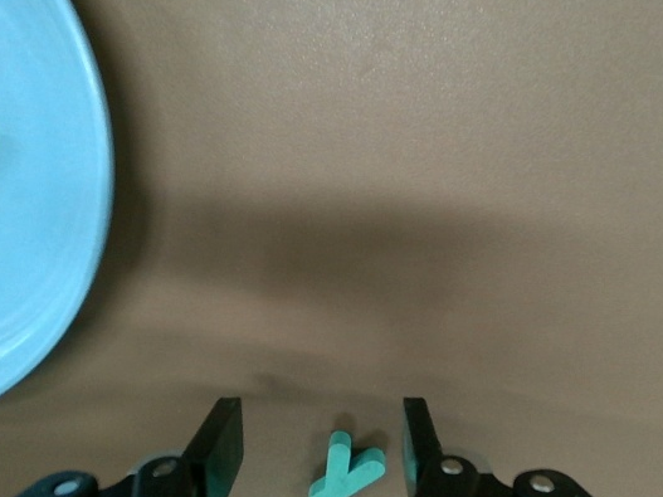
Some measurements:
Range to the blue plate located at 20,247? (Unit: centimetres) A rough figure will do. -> Around 17 cm.
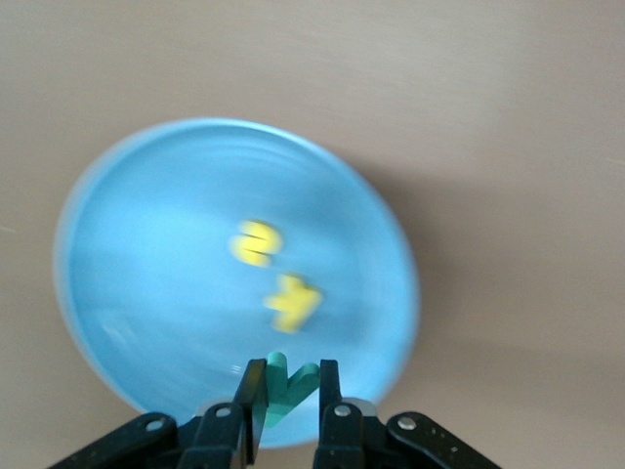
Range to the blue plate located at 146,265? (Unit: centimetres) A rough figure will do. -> Around 23 cm.
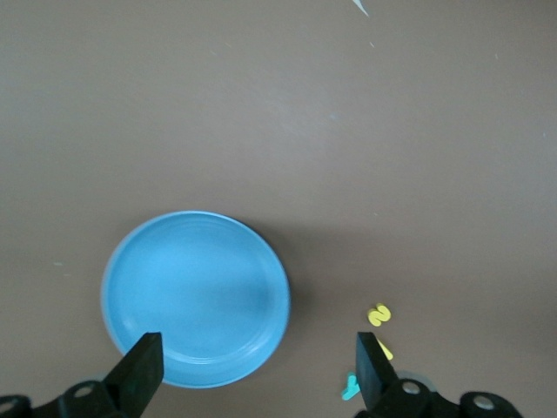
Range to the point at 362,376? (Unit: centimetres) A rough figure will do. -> Around 14 cm.
